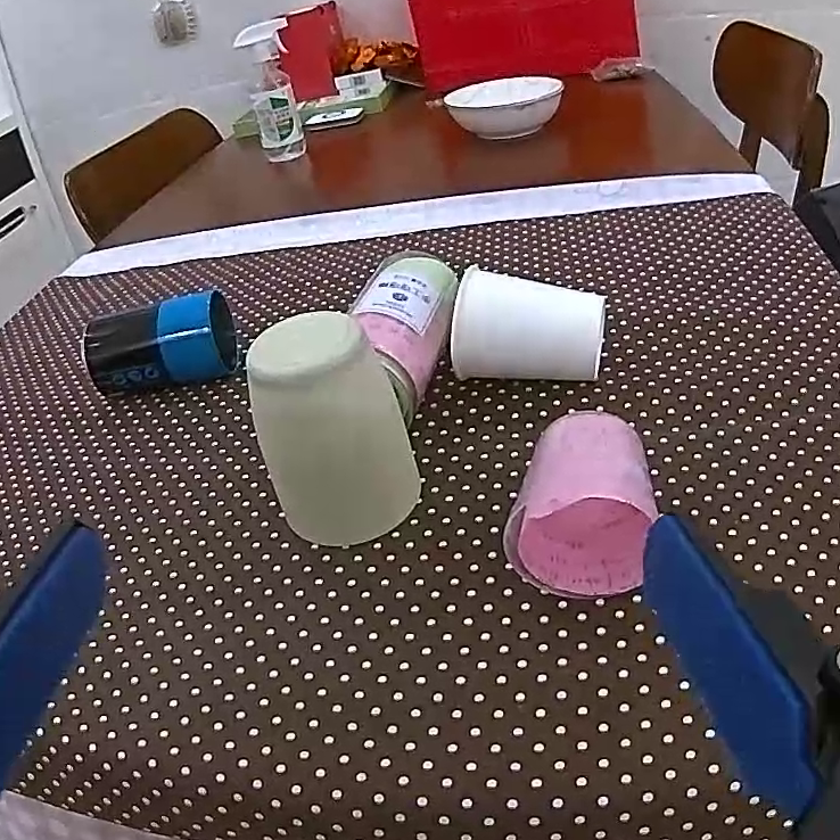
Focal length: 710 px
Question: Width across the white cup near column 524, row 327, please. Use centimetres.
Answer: 6.1 centimetres.

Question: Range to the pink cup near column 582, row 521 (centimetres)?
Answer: 27.9 centimetres.

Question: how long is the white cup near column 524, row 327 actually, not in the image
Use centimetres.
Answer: 9.2 centimetres.

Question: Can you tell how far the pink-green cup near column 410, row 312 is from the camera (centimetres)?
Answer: 43.3 centimetres.

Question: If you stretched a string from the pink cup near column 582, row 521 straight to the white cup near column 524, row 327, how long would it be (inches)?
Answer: 6.2 inches.

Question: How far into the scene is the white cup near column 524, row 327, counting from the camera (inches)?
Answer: 16.2 inches.

